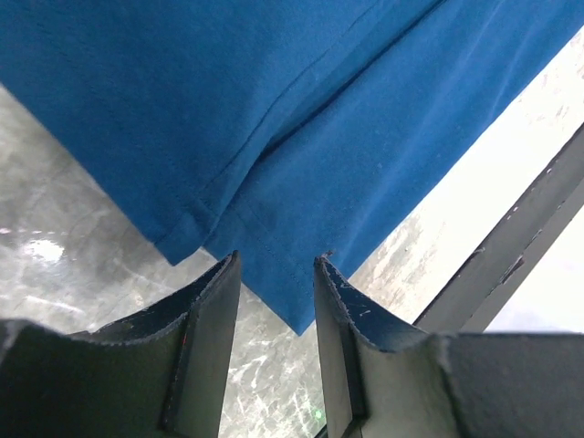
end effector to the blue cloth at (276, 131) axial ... 48 millimeters
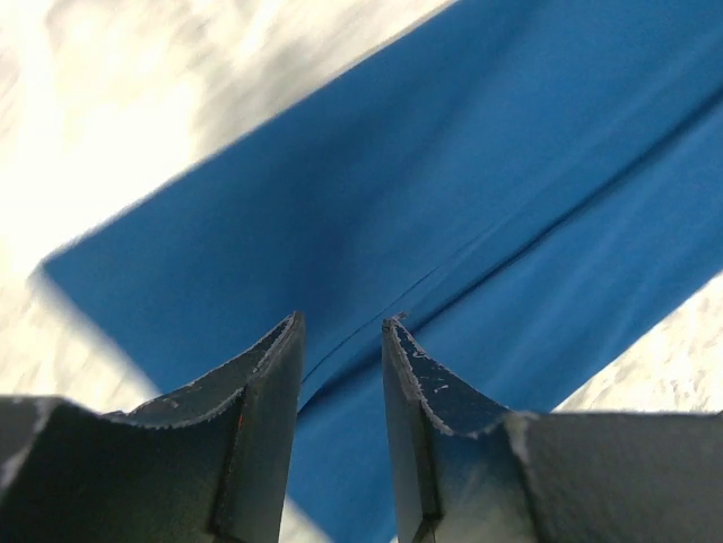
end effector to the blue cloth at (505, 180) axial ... 87 millimeters
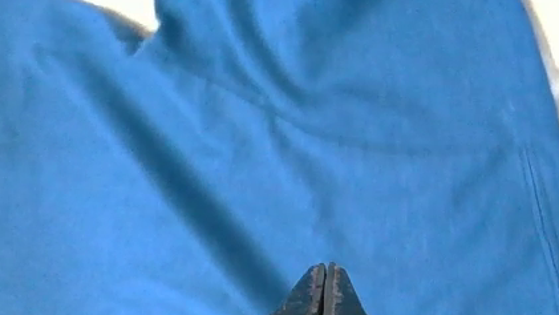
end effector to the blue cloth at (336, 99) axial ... 111 millimeters
